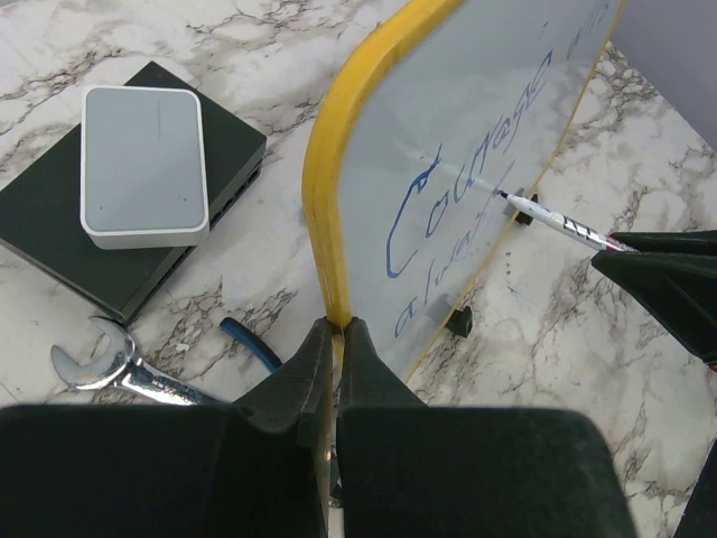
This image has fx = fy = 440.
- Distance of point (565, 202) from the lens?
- Estimated at 18.2 in.
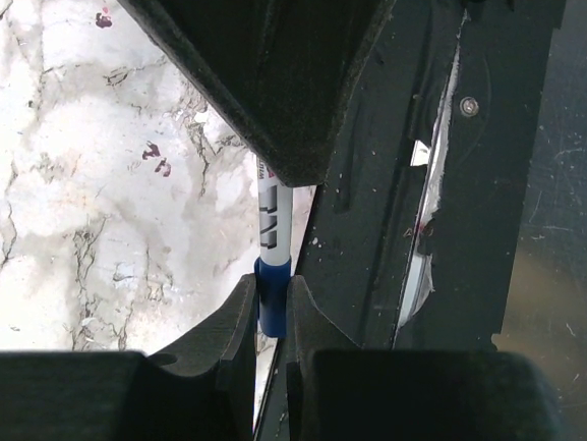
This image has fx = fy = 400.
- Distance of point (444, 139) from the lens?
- Estimated at 9.4 in.
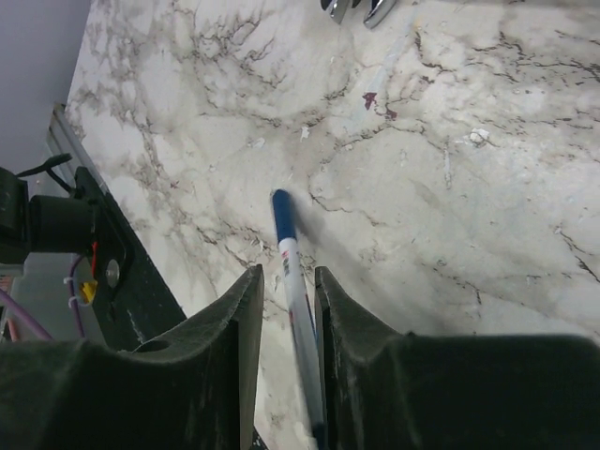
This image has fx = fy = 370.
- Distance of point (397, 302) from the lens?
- Estimated at 6.9 in.
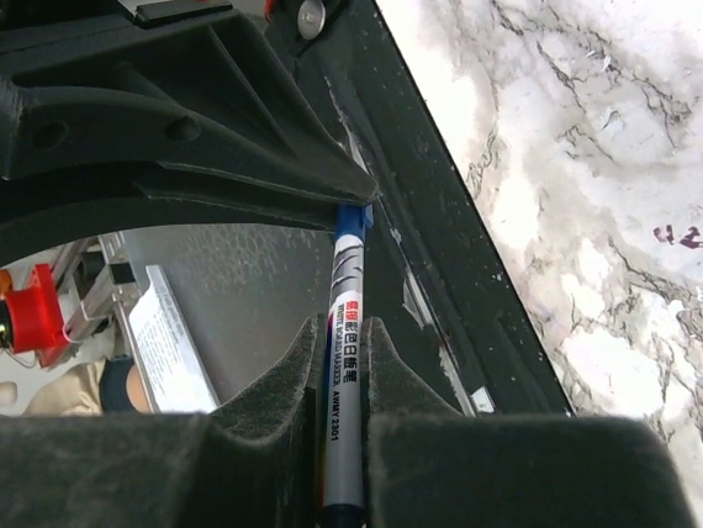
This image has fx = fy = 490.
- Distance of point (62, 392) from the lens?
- Estimated at 35.4 in.
